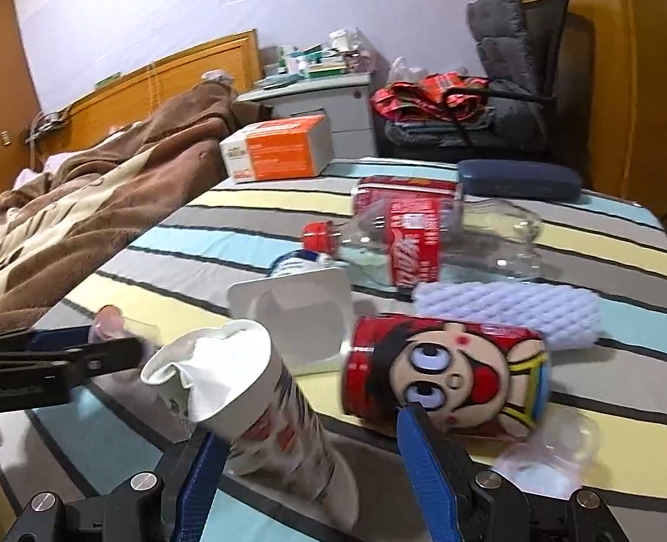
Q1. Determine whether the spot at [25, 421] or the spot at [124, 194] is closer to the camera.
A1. spot at [25, 421]

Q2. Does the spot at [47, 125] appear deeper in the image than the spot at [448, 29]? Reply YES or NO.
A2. YES.

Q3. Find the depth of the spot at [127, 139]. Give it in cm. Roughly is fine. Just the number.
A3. 106

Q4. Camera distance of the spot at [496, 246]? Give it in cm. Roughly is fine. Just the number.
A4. 20

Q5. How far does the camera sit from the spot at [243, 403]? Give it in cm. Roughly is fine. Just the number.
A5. 10

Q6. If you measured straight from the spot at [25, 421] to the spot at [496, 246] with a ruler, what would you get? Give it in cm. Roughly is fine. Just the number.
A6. 35

